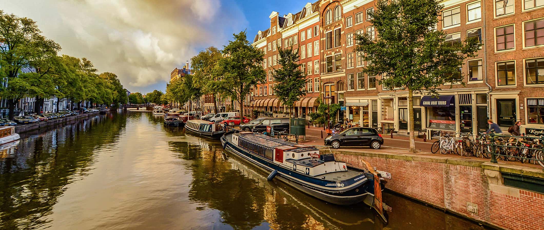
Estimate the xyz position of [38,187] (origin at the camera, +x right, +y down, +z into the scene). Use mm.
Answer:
(-14666, 4577, 15320)

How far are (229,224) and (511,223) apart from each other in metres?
11.5

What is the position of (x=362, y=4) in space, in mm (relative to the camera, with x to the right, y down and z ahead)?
(12141, -14717, 32594)

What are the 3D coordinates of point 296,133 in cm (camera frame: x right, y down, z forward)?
(240, 186, 2406)

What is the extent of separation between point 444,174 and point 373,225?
4381 mm

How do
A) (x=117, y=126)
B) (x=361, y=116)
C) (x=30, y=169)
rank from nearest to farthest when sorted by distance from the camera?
1. (x=30, y=169)
2. (x=361, y=116)
3. (x=117, y=126)

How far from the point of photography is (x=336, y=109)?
118 ft

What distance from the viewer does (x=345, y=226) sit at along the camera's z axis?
11.1 metres

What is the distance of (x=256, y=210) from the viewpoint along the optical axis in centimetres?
1262

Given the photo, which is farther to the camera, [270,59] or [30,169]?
[270,59]

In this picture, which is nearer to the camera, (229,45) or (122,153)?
(122,153)

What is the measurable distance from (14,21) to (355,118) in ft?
186

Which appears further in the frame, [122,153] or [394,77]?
[122,153]

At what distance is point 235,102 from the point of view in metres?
72.8

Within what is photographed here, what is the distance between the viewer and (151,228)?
1075 cm

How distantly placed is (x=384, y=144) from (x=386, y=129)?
7.72m

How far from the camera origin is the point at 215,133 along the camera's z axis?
1399 inches

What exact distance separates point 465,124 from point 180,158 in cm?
2766

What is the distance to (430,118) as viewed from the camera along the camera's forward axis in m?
25.4

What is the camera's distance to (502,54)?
20984 millimetres

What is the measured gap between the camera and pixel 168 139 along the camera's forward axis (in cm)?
3650

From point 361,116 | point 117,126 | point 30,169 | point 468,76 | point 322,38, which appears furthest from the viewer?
point 117,126

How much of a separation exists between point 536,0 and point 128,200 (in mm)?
32966
